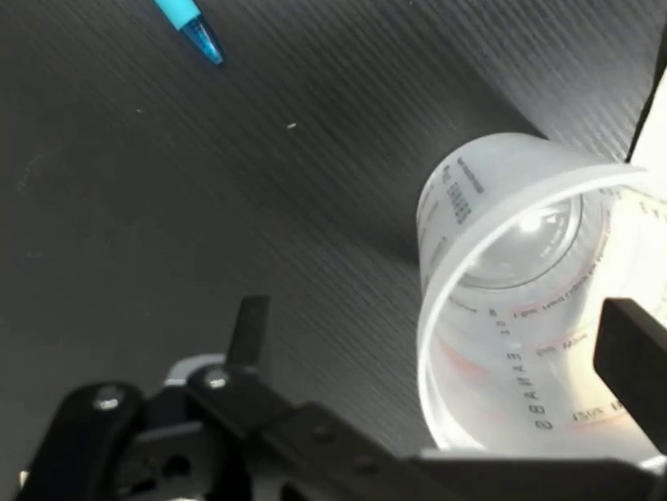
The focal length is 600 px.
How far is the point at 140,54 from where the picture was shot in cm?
22.4

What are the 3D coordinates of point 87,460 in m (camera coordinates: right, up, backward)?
(-0.037, -0.032, -0.090)

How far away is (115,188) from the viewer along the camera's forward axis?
0.798ft

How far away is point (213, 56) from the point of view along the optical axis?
0.22m

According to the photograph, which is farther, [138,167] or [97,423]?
[138,167]

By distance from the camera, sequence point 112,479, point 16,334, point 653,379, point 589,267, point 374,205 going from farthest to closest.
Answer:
point 16,334, point 374,205, point 589,267, point 653,379, point 112,479

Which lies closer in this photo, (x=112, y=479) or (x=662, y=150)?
(x=112, y=479)

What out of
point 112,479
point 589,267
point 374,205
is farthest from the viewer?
point 374,205

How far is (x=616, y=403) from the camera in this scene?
17.9cm

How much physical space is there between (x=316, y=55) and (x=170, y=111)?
6.0cm

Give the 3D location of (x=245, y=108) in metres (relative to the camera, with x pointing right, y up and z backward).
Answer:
(-0.034, 0.055, -0.232)

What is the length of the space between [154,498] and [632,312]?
0.12 meters

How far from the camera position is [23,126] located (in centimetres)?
23.4

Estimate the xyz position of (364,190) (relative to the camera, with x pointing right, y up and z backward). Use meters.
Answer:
(0.012, 0.024, -0.244)

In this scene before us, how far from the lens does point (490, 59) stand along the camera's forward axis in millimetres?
225

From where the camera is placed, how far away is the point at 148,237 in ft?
0.82

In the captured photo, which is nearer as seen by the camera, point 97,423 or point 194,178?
point 97,423

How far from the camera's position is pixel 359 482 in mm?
82

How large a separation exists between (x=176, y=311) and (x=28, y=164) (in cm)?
8.5

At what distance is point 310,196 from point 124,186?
0.247ft

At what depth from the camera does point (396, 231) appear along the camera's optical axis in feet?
0.82

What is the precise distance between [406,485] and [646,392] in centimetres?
8.5
